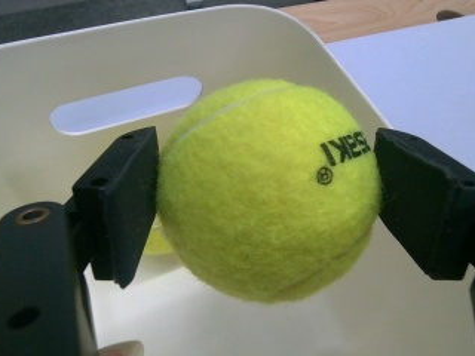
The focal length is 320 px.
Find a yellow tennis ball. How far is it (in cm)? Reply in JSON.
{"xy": [267, 190], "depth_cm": 8.4}
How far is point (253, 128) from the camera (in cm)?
8.7
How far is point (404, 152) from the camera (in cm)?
9.3
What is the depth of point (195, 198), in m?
0.091
